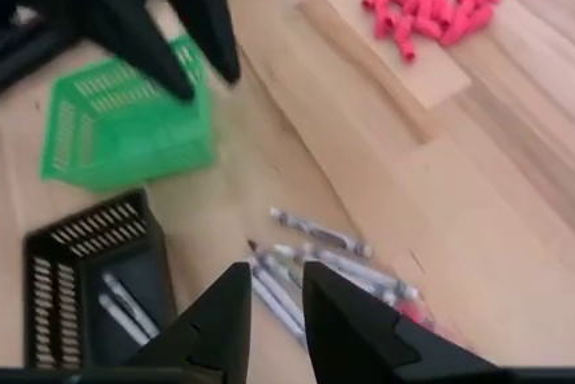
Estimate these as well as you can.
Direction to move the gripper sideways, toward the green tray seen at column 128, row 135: left.
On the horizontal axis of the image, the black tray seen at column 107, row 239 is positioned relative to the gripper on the left.
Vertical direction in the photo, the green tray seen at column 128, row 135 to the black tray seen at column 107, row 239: down.
